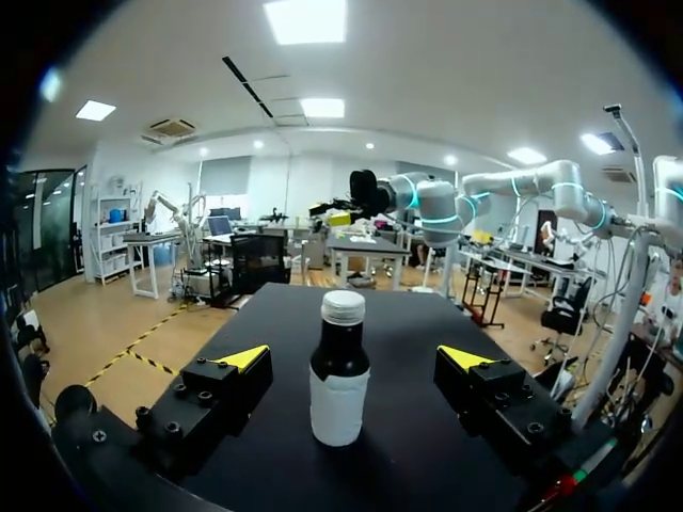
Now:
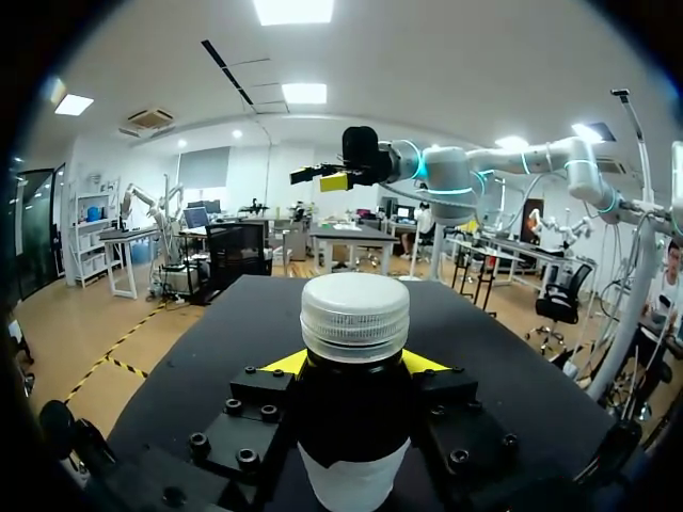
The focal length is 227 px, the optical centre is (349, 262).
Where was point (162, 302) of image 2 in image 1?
[184, 303]
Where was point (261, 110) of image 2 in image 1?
[282, 122]
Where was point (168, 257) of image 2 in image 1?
[190, 261]
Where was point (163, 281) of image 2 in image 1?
[185, 283]
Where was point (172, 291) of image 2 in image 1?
[193, 294]
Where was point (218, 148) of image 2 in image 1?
[239, 157]
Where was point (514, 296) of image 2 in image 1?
[525, 307]
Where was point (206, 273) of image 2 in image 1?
[227, 278]
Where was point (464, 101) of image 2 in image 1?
[476, 115]
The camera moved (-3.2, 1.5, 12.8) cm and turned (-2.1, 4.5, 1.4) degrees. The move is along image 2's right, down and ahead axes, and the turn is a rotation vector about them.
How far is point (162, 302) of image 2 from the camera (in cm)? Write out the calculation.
Same point in image 1: (184, 303)
Lens distortion: too large to triangulate
Depth ≈ 190.5 cm
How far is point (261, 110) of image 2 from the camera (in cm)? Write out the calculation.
Same point in image 1: (282, 122)
Lens distortion: too large to triangulate
Depth ≈ 259.9 cm
